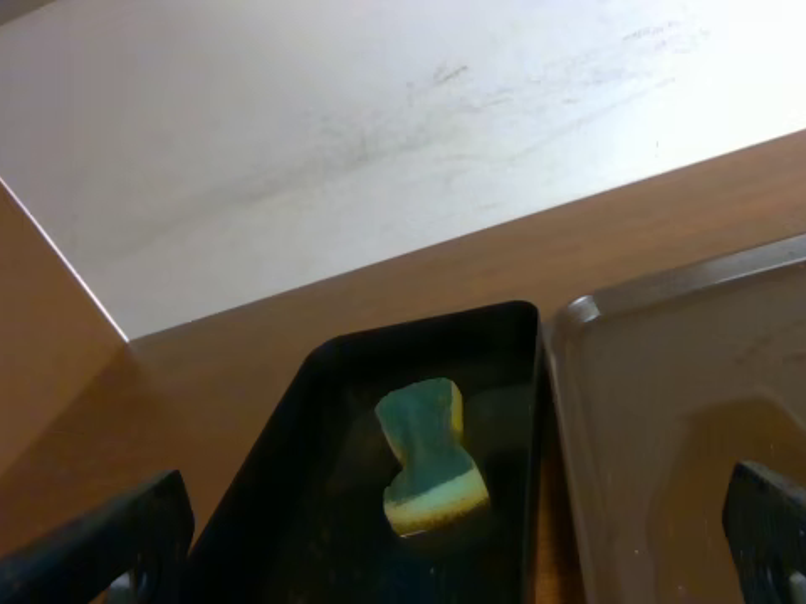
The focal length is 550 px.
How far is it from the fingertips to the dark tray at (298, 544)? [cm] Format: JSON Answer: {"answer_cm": 27.2}
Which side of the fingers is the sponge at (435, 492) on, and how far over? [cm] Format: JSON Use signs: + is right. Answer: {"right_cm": -1.4}
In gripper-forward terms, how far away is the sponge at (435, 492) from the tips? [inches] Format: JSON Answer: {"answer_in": 5.6}
